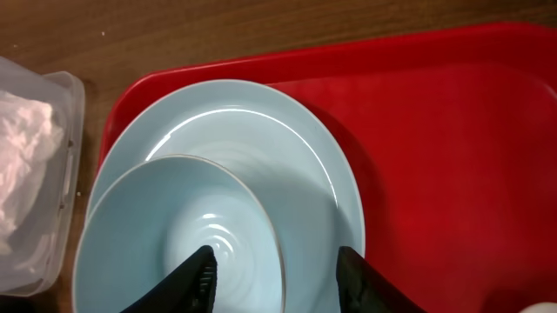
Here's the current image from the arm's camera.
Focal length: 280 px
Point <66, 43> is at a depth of 27.7 centimeters.
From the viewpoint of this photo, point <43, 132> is 22.6 centimeters away.
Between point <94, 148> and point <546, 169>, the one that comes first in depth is point <546, 169>.
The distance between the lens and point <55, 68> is 27.4 centimeters.
